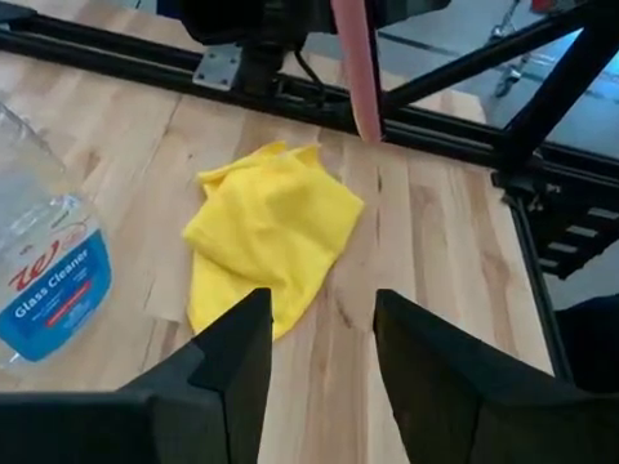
which one closer to camera, the cloth at (270, 239) or the spot at (508, 250)?
The cloth at (270, 239).

Is the spot at (375, 186) further back in the scene than the spot at (421, 311)?
Yes.

Checking: how far is the spot at (519, 261) from my camera right now?
49.8 cm.

please estimate depth for the spot at (311, 63)
61.6 cm.

For this image, determine the depth of the spot at (268, 197).
38.9 cm.

So how far away from us is the spot at (117, 121) in this picture?
48.9 cm.

How far apart are the cloth at (270, 239) and the spot at (375, 186) in real space, point to point?
18.6 cm.

Distance of the spot at (421, 311) relative to the spot at (117, 121)?
49.5 cm.

